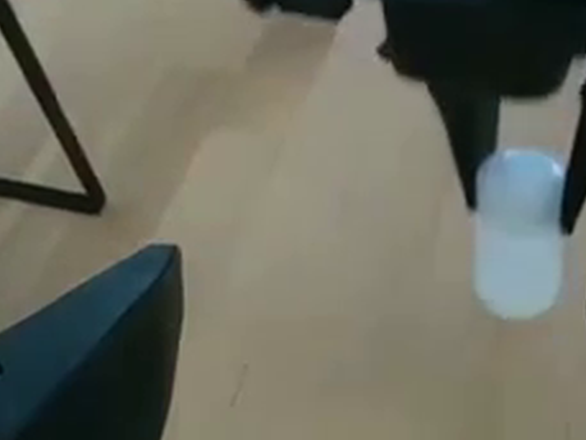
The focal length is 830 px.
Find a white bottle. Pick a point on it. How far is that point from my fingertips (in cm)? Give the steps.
Where the fingertips would meet: at (386, 298), depth ≈ 11.0 cm
White bottle: at (518, 228), depth ≈ 30.8 cm
Ahead = object depth − fingertip depth = 30.8 − 11.0 = 19.8 cm
Right of the fingertips ≈ 6.8 cm
Down from the fingertips ≈ 0.9 cm
Total distance = √(ahead² + right² + down²) = √(19.8² + 6.8² + 0.9²) = 21.0 cm
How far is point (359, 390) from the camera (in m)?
0.361
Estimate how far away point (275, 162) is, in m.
0.455
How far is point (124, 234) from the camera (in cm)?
43.4
